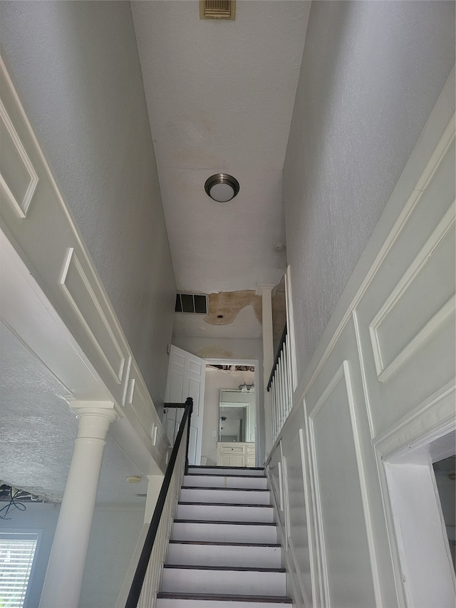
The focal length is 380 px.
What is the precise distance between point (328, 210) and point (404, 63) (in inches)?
38.7

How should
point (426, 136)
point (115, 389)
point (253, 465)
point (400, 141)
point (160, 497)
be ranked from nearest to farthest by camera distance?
point (426, 136) → point (400, 141) → point (115, 389) → point (160, 497) → point (253, 465)

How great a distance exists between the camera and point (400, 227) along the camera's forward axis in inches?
46.6

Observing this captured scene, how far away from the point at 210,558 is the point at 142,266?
260cm

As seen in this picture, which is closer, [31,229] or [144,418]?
[31,229]

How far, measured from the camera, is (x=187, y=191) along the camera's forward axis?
432 centimetres

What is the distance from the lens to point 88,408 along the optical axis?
230 cm

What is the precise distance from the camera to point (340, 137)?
2074 millimetres

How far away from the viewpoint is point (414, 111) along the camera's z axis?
120cm

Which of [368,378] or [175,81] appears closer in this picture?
[368,378]

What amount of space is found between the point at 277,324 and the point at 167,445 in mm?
3082

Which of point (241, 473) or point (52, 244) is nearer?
point (52, 244)

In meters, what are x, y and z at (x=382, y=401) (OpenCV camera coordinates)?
(0.52, 0.33, 1.29)

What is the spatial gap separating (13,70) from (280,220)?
372cm

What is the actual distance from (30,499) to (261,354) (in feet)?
14.9

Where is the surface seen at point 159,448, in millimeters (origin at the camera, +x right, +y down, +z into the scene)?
(-711, 1495, 3967)

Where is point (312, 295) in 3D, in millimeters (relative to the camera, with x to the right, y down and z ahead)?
(568, -57, 2580)

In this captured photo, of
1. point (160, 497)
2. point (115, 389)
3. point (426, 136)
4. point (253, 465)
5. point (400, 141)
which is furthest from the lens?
point (253, 465)

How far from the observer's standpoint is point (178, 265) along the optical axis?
5.47 meters

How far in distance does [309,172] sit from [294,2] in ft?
4.10

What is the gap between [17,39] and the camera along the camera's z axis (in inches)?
52.5

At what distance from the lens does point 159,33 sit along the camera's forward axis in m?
2.98

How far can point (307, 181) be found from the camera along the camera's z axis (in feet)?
9.58
